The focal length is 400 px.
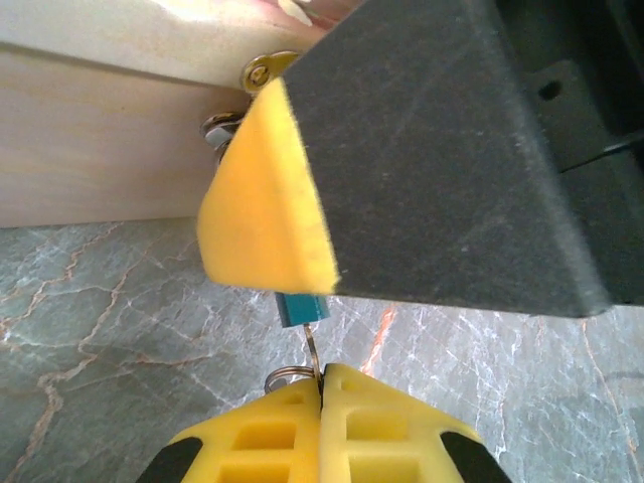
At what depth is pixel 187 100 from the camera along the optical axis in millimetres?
83

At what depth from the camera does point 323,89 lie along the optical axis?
0.182ft

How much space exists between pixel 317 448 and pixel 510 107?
5.5cm

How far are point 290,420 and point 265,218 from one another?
3.6 centimetres

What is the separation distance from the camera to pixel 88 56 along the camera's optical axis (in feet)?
0.211

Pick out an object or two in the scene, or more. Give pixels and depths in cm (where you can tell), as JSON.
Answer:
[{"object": "small wire ring", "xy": [283, 378]}, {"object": "tin", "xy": [101, 151], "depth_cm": 9.2}, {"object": "key", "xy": [313, 352]}, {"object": "brass hasp", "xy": [264, 71], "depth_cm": 8.0}, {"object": "padlock", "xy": [303, 308], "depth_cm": 8.4}, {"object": "grey marbled table", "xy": [122, 333], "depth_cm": 11.8}]

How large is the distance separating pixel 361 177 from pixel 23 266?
107 mm

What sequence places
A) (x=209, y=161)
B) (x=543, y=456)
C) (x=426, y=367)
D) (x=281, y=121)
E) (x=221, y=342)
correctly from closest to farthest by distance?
1. (x=281, y=121)
2. (x=209, y=161)
3. (x=221, y=342)
4. (x=426, y=367)
5. (x=543, y=456)

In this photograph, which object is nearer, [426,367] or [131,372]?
[131,372]

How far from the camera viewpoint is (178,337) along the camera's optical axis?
0.126 metres

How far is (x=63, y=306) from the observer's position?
0.112m

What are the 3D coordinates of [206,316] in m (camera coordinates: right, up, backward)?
(-0.038, -0.025, -0.135)

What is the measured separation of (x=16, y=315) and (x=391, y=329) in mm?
140

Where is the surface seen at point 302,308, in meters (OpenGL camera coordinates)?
(-0.003, -0.014, -0.084)

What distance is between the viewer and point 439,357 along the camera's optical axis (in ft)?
0.630

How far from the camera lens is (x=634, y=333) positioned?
35.2 centimetres

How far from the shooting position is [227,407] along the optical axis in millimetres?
125

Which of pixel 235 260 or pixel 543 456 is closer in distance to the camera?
pixel 235 260
